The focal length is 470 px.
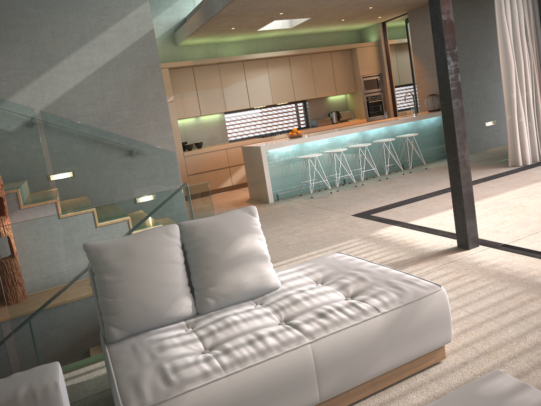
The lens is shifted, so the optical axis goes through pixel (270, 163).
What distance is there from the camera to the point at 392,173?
814cm

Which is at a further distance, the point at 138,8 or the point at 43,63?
the point at 138,8

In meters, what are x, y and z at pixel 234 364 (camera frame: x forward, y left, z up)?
(1.89, 0.15, -0.81)

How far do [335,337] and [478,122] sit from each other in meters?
8.09

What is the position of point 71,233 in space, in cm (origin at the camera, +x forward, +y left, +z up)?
(286, 122, -43)

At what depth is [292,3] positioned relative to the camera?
279 inches

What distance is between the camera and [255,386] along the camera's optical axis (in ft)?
6.17

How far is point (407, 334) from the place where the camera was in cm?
220

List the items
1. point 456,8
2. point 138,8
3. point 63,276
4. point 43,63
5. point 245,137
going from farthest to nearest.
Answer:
1. point 245,137
2. point 456,8
3. point 138,8
4. point 43,63
5. point 63,276

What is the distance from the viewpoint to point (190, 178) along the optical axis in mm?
8783

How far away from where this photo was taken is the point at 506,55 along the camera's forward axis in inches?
269

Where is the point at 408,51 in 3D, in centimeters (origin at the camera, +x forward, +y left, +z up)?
(1114, -330, 268)

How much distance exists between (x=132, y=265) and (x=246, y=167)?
18.1 ft

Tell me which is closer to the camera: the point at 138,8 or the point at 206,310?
the point at 206,310

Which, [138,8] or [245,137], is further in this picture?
[245,137]

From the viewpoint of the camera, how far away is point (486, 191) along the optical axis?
588 centimetres

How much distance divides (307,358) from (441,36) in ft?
9.16

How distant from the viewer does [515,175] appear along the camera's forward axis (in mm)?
6526

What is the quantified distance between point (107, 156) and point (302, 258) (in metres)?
2.32

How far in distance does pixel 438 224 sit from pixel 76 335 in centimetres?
350

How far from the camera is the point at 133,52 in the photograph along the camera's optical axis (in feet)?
20.7

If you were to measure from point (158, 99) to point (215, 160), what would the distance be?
2699 millimetres

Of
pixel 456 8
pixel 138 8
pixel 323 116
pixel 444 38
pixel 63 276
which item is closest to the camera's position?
pixel 63 276
